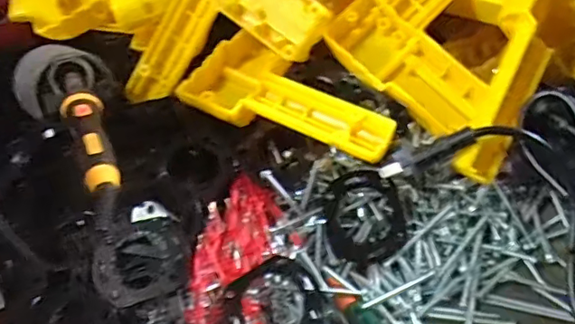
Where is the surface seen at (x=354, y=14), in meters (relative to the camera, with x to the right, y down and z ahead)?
(0.046, -0.101, 0.372)

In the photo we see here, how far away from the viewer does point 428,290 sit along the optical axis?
338mm

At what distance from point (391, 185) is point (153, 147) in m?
0.157

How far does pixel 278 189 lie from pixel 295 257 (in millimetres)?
43

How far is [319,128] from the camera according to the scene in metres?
0.352

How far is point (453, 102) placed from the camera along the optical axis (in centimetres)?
36.8

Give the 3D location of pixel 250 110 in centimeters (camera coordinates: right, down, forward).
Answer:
(-2.4, -3.4, 36.2)

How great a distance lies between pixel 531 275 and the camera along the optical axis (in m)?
0.342

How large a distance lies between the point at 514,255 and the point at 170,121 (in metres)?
0.241

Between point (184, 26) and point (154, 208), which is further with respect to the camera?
point (184, 26)

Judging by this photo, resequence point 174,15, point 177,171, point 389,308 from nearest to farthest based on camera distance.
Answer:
point 389,308, point 177,171, point 174,15

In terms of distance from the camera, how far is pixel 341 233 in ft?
1.141

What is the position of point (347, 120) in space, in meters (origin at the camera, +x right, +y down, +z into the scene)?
(0.039, -0.027, 0.352)

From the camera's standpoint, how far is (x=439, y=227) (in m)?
0.350

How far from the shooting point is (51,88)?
0.390 metres

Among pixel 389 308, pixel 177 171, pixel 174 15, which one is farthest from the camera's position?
pixel 174 15

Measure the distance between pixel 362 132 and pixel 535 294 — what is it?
5.72 inches

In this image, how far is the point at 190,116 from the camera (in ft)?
1.242

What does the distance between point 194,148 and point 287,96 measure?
7.2cm

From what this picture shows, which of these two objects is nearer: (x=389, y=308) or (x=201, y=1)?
(x=389, y=308)

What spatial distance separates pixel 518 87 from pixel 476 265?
0.115 metres

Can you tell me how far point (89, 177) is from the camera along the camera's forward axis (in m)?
0.285

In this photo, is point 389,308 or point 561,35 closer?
point 389,308
